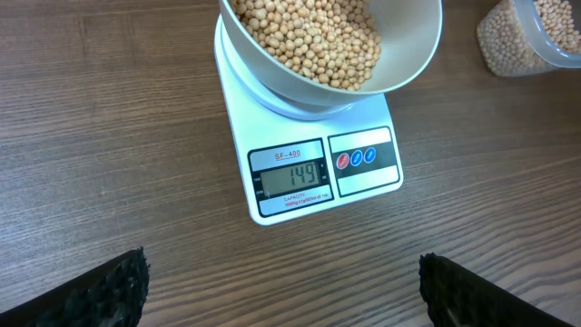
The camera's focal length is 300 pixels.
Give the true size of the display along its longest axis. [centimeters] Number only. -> 4.9
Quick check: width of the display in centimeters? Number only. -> 2.0
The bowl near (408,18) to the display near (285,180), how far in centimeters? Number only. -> 16.6
